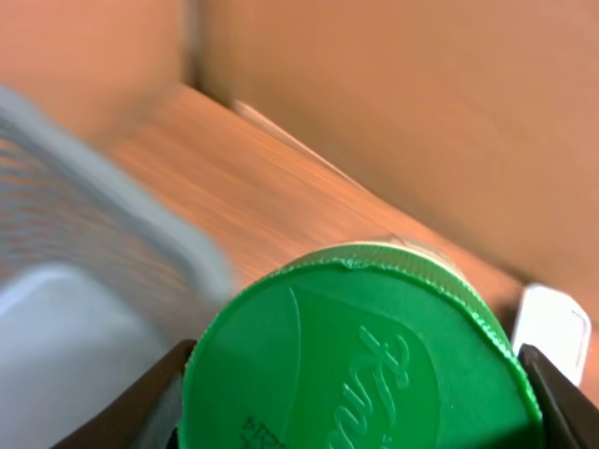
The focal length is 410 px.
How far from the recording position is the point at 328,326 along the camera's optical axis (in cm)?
7.5

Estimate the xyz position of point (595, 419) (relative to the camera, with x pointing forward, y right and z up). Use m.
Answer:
(0.060, 0.047, -0.031)

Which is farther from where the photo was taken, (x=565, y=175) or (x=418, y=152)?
(x=418, y=152)

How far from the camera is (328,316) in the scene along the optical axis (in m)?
0.075

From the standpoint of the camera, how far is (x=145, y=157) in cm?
63.4

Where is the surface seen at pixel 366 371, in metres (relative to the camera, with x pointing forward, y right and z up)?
(0.073, 0.012, -0.027)

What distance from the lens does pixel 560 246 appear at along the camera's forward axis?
56.8cm

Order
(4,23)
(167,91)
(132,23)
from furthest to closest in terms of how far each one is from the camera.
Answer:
(167,91), (132,23), (4,23)

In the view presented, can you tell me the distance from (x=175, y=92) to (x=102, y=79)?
12.1 cm

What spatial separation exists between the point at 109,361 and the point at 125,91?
1.332 ft

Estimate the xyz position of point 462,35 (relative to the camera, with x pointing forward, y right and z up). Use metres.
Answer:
(0.427, 0.178, 0.207)

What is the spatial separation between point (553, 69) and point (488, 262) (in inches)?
13.72

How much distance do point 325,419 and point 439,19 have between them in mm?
467

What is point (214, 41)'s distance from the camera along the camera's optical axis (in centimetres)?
65.6

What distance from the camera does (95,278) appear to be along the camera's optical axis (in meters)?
0.534

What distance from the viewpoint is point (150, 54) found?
0.654 m

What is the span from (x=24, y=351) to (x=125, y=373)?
113 mm

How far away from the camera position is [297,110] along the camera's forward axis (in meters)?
0.665

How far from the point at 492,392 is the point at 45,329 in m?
0.552

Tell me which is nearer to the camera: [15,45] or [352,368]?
[352,368]

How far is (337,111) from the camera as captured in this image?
61.7 cm

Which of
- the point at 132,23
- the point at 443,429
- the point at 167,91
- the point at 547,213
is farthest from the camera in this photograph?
the point at 167,91

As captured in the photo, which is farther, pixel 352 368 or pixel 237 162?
pixel 237 162
